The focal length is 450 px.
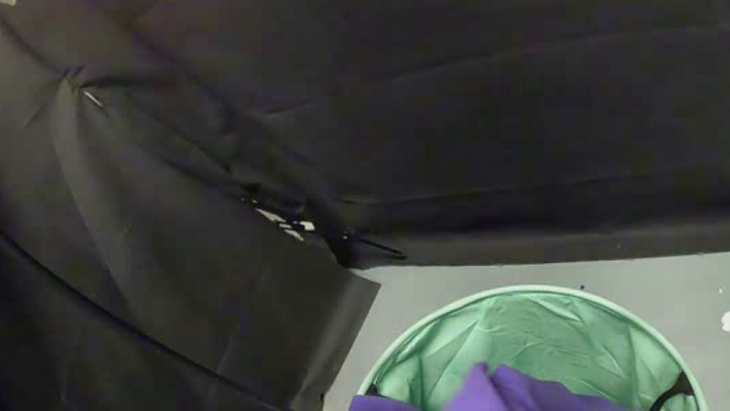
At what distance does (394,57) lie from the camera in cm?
67.9

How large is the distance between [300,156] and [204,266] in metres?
0.36

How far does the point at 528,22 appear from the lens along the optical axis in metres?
0.55

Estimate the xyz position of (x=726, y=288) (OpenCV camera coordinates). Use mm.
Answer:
(695, 163, 616)

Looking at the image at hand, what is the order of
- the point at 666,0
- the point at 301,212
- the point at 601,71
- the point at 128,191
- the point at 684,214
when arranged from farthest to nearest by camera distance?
the point at 301,212 → the point at 128,191 → the point at 684,214 → the point at 601,71 → the point at 666,0

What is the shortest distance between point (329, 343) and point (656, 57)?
1.08m

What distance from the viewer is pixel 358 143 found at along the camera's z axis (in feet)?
2.86

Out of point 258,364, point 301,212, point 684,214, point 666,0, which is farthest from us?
point 301,212

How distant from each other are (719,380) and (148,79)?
1.34 metres

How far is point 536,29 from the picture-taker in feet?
1.81

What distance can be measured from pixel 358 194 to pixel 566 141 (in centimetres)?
49.3

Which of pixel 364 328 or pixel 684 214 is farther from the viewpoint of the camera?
pixel 364 328

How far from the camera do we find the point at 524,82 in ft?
2.07

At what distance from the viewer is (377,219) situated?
1066 millimetres

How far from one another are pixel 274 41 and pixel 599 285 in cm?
84.4

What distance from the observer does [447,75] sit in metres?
0.67

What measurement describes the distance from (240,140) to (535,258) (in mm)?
757

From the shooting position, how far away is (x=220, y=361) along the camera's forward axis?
0.96 meters

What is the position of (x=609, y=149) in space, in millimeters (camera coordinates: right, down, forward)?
(415, -124, 665)

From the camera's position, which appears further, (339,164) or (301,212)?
(301,212)

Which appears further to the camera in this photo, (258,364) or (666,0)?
(258,364)

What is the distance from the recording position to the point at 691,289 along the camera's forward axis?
2.177 ft

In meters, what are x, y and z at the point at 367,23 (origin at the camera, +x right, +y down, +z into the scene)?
(-0.014, -0.326, 0.640)
